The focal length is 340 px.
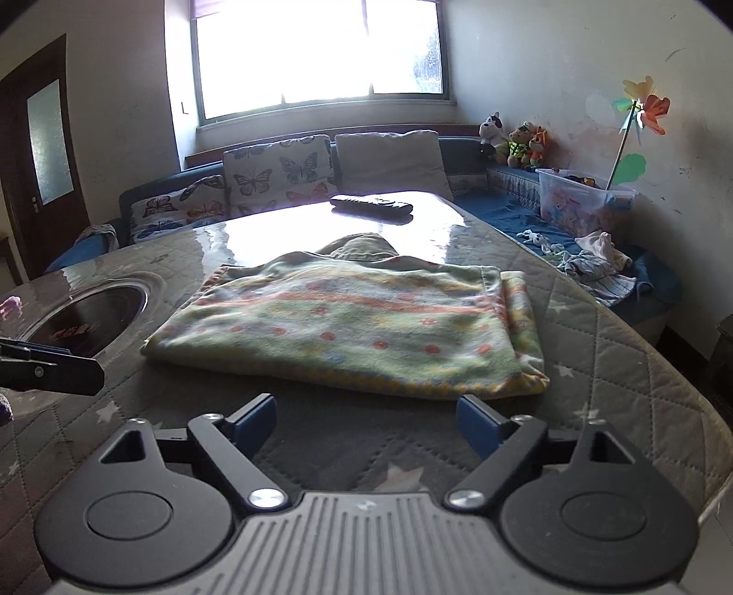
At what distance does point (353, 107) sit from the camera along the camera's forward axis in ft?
7.42

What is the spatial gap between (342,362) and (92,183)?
2402mm

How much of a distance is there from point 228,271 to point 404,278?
0.19 m

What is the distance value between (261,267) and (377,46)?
9.176 ft

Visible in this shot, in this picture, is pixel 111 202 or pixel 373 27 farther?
pixel 373 27

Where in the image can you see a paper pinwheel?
[644,105]

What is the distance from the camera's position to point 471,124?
7.272ft

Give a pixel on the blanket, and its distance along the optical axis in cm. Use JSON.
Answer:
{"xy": [348, 325], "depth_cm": 23.7}

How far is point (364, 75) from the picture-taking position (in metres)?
2.25

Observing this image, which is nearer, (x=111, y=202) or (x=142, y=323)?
(x=142, y=323)

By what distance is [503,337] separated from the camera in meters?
0.21

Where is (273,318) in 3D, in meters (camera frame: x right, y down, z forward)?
(-0.068, 0.001, 0.245)

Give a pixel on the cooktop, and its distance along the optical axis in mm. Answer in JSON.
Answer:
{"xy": [85, 316], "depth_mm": 343}

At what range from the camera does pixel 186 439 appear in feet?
0.26

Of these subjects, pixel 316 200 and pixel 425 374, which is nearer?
pixel 425 374

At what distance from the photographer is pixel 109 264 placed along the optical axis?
0.51 meters

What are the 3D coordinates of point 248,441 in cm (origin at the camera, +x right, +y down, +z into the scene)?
(-4.0, 4.2, 10.5)

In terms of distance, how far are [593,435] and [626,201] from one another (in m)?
1.43

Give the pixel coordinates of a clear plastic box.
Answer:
(580, 202)

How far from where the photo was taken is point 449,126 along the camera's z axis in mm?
2110

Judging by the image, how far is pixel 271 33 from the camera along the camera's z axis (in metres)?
1.91
